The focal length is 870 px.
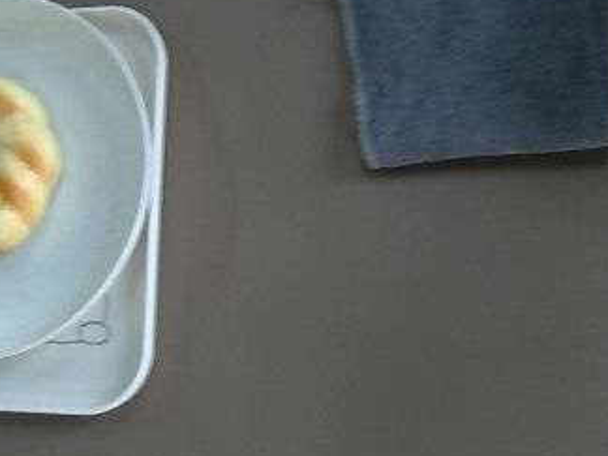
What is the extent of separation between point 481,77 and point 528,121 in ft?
0.108

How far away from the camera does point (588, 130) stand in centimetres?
41.1

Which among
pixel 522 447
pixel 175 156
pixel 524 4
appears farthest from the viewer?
pixel 175 156

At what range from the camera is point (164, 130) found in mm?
483

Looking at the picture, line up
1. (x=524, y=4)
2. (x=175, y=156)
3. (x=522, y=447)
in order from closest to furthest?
(x=522, y=447) → (x=524, y=4) → (x=175, y=156)

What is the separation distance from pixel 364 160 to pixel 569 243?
111 millimetres

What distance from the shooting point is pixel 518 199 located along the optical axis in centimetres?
42.0

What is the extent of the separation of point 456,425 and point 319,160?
151 millimetres

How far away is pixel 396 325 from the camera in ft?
1.400

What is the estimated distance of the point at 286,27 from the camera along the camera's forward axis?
47.1 centimetres

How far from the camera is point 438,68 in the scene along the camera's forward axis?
1.438 feet

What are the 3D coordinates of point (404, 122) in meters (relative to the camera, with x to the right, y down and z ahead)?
(0.051, -0.054, 0.440)

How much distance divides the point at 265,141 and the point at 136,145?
0.232ft

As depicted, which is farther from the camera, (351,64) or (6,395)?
(6,395)

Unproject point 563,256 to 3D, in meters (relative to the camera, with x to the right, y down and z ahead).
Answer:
(0.125, 0.014, 0.408)

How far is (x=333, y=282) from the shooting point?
44.0 centimetres

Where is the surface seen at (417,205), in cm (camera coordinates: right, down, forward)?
(5.7, -1.1, 43.4)

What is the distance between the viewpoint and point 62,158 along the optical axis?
492 mm

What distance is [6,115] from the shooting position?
49.2 centimetres

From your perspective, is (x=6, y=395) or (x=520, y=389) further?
(x=6, y=395)

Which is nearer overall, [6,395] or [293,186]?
[293,186]

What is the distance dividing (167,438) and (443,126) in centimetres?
21.3

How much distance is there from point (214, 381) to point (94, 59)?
0.617ft
